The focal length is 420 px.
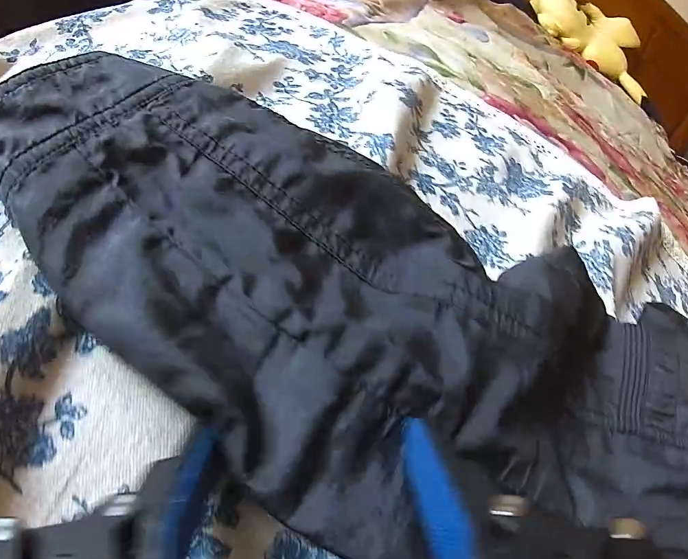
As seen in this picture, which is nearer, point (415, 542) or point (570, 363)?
point (415, 542)

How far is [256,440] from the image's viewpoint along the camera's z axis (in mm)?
100

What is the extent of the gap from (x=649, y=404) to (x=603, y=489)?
0.182 ft

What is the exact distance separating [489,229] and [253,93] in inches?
5.81

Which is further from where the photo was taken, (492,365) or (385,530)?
(492,365)

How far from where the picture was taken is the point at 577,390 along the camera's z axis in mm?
152

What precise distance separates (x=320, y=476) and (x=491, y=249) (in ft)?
0.48

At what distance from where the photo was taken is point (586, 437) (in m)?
0.14

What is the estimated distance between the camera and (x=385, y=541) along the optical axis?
92 millimetres

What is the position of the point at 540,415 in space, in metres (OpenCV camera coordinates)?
(0.069, 0.046, 0.130)

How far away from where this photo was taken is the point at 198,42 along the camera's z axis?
0.22 meters

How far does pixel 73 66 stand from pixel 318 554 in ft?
0.61

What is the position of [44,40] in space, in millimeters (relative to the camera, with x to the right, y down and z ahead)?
(-191, -164, 191)

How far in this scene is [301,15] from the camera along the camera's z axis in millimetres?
375

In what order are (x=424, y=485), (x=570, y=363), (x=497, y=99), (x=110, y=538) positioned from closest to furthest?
(x=110, y=538) → (x=424, y=485) → (x=570, y=363) → (x=497, y=99)

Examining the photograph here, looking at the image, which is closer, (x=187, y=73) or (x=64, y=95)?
(x=64, y=95)

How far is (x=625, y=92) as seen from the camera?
1059 mm

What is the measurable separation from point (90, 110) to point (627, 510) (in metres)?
0.25

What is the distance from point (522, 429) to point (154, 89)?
0.582 ft

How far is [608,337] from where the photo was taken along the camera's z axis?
18.4 cm

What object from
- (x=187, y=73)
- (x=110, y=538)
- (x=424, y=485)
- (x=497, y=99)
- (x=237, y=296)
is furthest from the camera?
(x=497, y=99)

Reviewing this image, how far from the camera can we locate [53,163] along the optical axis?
104mm

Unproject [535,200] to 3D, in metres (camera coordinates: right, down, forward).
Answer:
(0.132, -0.056, 0.266)
